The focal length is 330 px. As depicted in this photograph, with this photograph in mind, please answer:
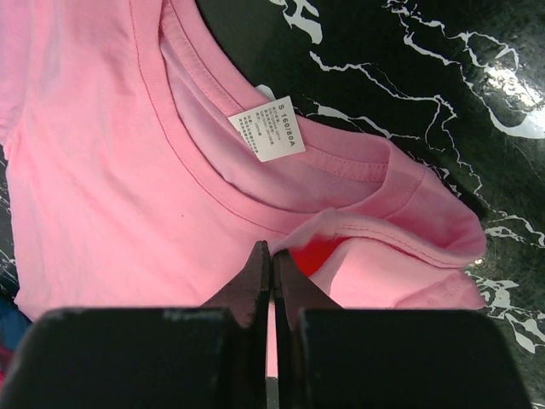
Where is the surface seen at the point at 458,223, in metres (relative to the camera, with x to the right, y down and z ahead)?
(0.089, 0.008, 0.161)

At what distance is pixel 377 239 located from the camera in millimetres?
152

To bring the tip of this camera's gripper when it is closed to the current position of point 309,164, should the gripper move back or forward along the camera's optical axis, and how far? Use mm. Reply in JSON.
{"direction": "forward", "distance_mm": 37}

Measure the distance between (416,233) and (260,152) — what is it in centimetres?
9.6

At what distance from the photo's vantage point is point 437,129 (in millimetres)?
154

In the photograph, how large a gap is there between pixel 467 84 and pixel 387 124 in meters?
0.04

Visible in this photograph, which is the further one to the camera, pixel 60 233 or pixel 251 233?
pixel 60 233

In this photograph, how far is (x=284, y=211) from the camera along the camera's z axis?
0.21m

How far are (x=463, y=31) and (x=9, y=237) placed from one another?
55.3cm

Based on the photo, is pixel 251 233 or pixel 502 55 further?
pixel 251 233

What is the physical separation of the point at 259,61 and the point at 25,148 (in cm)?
27.4

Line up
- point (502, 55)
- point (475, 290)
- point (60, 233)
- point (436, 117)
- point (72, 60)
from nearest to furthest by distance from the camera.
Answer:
point (502, 55)
point (436, 117)
point (475, 290)
point (72, 60)
point (60, 233)

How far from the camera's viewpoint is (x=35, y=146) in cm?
30.8

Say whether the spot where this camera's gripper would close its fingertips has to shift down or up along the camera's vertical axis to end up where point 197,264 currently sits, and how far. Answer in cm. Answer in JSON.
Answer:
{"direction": "down", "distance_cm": 2.9}

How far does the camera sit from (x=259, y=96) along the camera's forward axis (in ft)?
0.60

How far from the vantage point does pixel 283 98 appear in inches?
6.84

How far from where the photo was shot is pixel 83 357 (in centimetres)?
3.1

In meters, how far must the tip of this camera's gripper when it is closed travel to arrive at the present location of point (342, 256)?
0.03

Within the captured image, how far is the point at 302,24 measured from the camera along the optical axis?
0.16 m

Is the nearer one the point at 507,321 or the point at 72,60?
the point at 507,321

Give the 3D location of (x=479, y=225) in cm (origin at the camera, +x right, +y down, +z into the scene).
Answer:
(9.8, 0.8, 15.9)

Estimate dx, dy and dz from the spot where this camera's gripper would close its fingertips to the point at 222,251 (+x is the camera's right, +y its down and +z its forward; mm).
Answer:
(-40, 15, 112)

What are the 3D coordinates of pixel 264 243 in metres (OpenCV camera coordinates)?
(-0.005, 0.015, 0.145)

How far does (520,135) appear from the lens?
0.14m

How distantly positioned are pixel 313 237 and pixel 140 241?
21.0 centimetres

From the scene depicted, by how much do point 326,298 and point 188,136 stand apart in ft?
0.54

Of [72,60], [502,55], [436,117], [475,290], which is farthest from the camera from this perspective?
[72,60]
